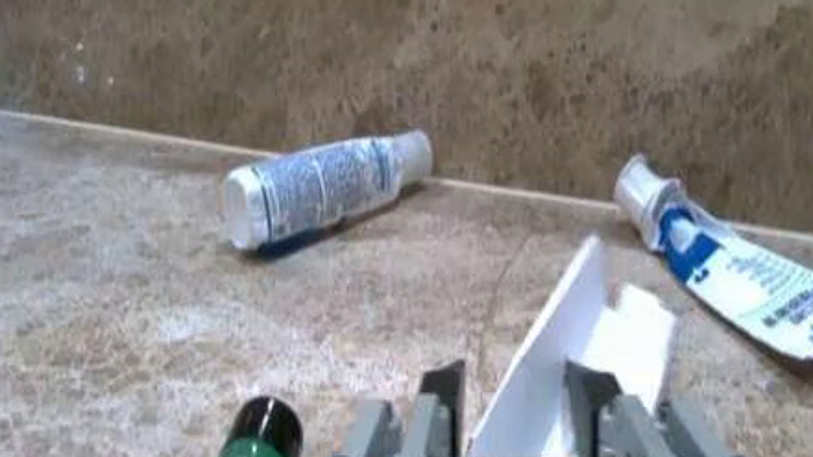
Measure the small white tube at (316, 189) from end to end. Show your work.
True size ≈ 13.9 cm
Opposite edges: (226, 213), (431, 159)
Apparent size = √((431 - 226)² + (213 - 159)²) = 212 px
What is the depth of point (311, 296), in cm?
30.8
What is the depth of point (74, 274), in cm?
31.7
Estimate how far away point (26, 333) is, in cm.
27.4
